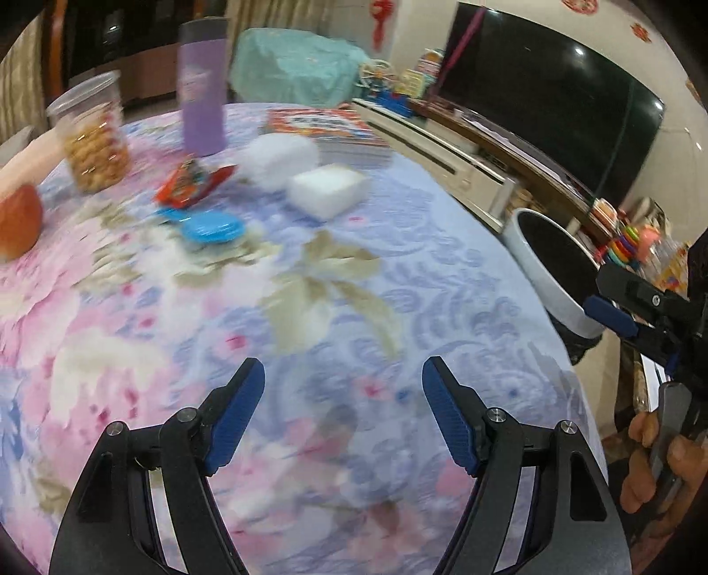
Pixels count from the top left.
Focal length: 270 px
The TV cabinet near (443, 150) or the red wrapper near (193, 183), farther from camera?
TV cabinet
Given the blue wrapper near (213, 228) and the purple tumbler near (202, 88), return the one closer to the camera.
blue wrapper
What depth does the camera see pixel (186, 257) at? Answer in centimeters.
18.5
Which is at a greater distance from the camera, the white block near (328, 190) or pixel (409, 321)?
white block near (328, 190)
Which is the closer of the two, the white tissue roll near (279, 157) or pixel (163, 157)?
white tissue roll near (279, 157)
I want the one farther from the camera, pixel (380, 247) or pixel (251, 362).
pixel (380, 247)
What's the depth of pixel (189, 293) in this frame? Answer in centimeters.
16.6
